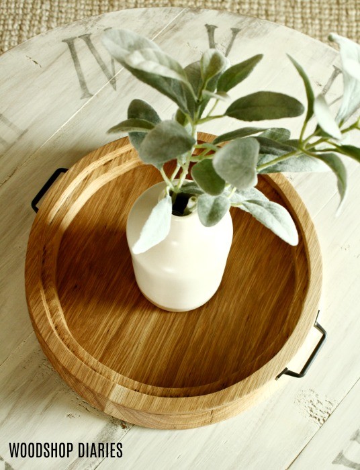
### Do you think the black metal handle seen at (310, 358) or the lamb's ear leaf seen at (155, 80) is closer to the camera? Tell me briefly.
The lamb's ear leaf, I think.

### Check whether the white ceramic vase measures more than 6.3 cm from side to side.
Yes.

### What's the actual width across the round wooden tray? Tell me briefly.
39.8 cm

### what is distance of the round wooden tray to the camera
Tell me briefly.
About 109.8 cm.

